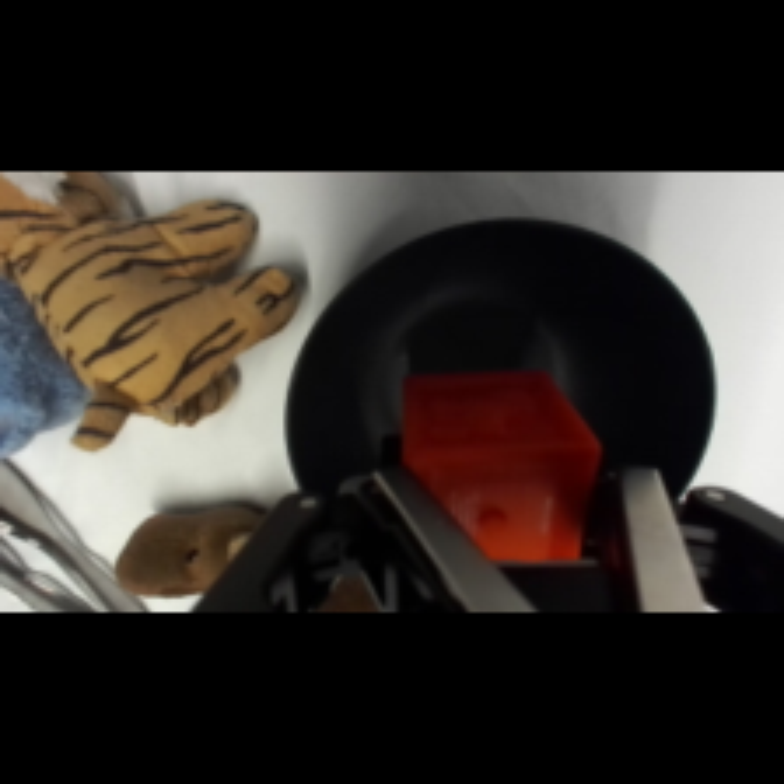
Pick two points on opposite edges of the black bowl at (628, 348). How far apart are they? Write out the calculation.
Real span ≈ 15.8 cm
Edges: (303, 355), (709, 359)
Span in the image = √((709 − 303)² + (359 − 355)²) = 406 px
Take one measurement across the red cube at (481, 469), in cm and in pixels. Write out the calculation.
Real span ≈ 5.0 cm
Edges: (411, 469), (596, 469)
Span in the image = 596 − 411 = 185 px
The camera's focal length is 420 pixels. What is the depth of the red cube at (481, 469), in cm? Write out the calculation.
Depth = focal length × real span / span in the image = 420 × 5.0 / 185 = 11.4 cm
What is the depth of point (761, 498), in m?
0.250
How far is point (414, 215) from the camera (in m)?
0.197
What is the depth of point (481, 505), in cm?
11.8
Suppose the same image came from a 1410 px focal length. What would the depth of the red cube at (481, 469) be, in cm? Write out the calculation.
Depth = focal length × real span / span in the image = 1410 × 5.0 / 185 = 38.1 cm
